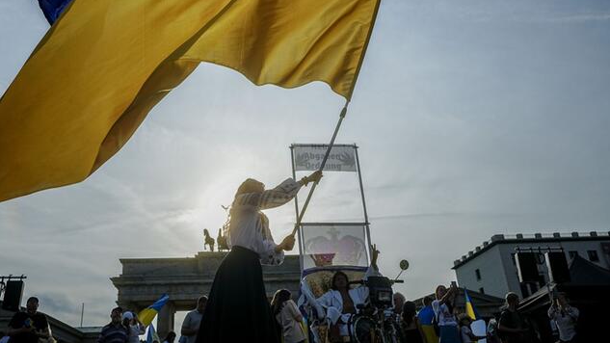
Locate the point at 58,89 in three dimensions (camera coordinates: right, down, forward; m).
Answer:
(-2.28, -0.76, 4.14)

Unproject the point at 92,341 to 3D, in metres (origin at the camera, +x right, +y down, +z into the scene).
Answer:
(-25.05, 20.04, 52.59)

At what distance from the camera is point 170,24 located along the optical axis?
4.50m

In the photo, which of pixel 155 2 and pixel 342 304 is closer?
pixel 155 2

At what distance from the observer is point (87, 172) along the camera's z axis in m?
3.99

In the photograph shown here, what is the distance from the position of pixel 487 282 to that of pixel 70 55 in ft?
236

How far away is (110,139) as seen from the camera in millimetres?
4057

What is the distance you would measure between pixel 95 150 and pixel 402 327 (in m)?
6.37

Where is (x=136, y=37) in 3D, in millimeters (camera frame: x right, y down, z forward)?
(-1629, -1297, 4393)

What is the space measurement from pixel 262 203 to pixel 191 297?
3886 centimetres

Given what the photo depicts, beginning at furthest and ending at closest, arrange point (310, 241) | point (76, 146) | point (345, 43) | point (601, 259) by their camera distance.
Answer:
point (601, 259) → point (310, 241) → point (345, 43) → point (76, 146)

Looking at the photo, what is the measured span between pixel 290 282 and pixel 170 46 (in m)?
39.5

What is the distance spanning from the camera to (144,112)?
13.7 ft

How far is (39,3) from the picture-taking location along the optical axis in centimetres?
473

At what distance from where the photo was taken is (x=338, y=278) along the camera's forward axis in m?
8.14

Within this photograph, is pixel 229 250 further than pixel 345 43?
No

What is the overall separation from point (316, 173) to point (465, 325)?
23.0 feet

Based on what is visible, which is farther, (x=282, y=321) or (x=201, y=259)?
(x=201, y=259)

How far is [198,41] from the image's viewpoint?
4.45 meters

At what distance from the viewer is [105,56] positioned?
4269 millimetres

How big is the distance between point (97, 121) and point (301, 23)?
226 cm

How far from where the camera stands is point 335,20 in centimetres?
493

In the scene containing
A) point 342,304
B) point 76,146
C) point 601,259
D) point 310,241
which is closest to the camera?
point 76,146
